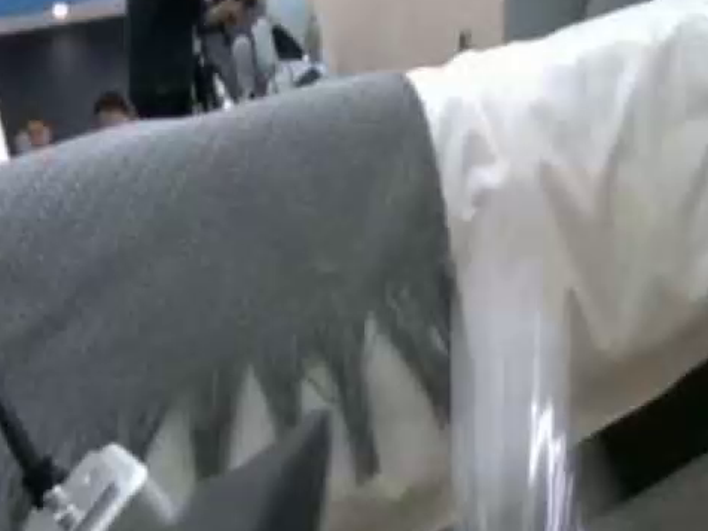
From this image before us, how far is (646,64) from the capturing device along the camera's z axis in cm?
66.8

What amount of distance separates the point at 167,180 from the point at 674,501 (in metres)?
0.548

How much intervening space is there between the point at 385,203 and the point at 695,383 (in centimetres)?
38.6

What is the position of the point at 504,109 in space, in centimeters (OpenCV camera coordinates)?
(12.7, -9.7, 61.0)

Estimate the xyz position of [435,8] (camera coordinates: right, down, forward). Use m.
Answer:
(0.376, -0.865, 3.377)

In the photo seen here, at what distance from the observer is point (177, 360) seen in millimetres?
510

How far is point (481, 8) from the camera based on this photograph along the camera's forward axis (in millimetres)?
3049

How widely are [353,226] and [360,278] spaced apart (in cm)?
3.0

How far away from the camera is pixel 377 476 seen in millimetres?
546

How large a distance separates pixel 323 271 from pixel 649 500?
1.330ft

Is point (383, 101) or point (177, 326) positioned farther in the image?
point (383, 101)

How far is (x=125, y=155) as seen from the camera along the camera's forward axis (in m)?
0.524

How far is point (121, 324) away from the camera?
498 millimetres

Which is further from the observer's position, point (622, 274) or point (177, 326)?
point (622, 274)

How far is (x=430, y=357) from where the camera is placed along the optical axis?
557 mm

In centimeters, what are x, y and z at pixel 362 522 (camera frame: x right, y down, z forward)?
(0.7, 14.7, 55.3)

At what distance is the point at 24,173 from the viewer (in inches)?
19.86

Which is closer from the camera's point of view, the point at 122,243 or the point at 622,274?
the point at 122,243

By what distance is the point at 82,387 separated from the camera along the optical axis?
0.489m

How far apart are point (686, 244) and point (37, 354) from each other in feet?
1.726

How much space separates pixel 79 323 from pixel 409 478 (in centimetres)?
24.1

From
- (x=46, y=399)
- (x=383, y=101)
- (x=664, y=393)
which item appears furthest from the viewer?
(x=664, y=393)

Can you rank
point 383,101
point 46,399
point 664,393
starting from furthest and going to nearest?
point 664,393, point 383,101, point 46,399
